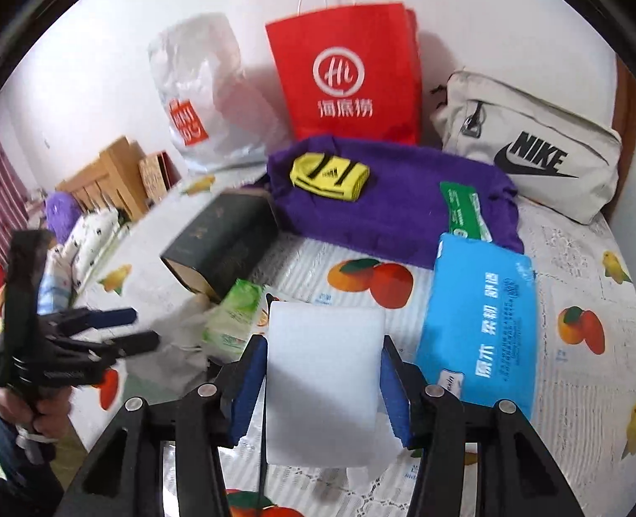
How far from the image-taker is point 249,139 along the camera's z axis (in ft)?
1.399

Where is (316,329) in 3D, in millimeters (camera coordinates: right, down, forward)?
(-1, 30, 106)

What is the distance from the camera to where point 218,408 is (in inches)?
2.64

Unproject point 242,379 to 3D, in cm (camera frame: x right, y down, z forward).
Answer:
(-2.7, 4.2, 8.0)

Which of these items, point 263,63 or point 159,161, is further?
point 159,161

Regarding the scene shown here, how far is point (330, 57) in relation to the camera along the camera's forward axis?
308 millimetres

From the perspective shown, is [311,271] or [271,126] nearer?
[311,271]

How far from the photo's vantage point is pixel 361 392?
95 millimetres

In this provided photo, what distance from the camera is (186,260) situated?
220mm

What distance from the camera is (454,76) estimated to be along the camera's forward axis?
0.961 ft

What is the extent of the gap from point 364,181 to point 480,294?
0.750 feet

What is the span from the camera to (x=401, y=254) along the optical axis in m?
0.245

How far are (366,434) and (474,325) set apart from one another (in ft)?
0.313

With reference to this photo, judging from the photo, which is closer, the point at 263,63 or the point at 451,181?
the point at 451,181

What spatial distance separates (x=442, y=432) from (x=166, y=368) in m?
0.231

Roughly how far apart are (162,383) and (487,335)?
0.275 m

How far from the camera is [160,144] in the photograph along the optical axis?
708 mm

